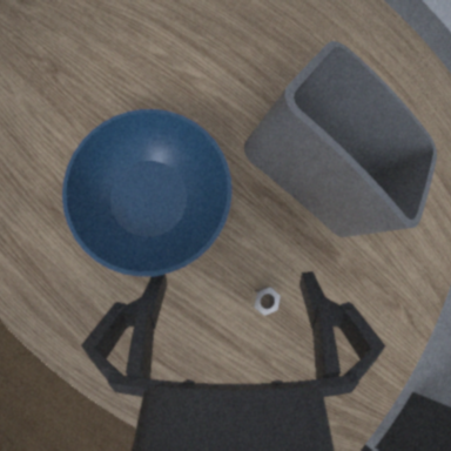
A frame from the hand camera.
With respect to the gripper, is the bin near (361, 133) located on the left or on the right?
Right.
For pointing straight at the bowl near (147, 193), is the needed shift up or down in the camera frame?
Up.
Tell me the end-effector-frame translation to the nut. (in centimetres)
Right 3.0 centimeters, then down 3.9 centimeters, then forward 1.7 centimeters.
